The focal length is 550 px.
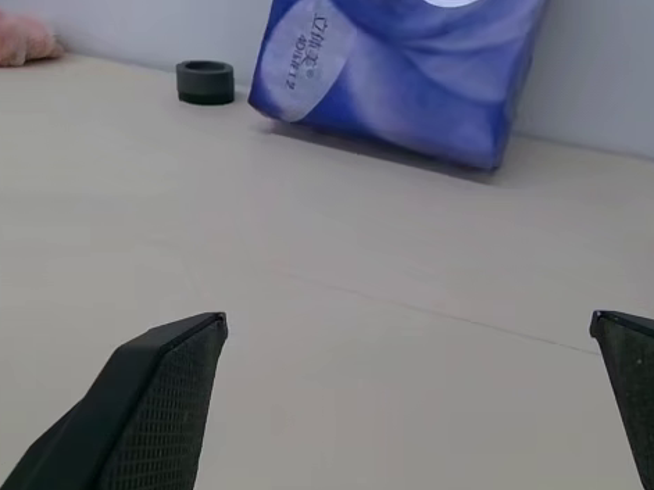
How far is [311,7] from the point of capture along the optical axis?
508 millimetres

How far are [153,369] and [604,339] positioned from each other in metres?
0.079

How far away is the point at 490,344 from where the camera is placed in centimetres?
26.1

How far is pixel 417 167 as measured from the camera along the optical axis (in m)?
0.490

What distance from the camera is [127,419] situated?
64 millimetres

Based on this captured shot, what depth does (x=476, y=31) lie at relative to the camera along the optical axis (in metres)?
0.458

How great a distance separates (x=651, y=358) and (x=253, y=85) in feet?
1.627

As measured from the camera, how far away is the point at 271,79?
520mm

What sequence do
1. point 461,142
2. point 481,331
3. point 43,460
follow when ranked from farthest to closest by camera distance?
point 461,142, point 481,331, point 43,460

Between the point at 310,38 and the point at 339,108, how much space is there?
0.072 metres

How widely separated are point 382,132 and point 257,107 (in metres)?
0.131

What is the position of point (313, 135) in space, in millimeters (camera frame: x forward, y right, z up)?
(549, -12, 108)

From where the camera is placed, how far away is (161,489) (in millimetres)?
71

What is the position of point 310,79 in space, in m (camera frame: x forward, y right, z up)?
(0.507, -0.014, 0.150)

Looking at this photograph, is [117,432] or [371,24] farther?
[371,24]

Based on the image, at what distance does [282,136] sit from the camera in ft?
1.764

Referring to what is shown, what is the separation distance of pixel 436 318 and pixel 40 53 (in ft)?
2.177

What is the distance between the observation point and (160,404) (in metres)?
0.072

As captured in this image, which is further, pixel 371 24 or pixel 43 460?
pixel 371 24

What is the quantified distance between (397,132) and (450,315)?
0.238m

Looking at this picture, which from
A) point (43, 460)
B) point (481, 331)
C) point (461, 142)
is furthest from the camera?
point (461, 142)

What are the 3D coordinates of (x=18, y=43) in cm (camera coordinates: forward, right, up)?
(68.4, -37.1, 24.2)
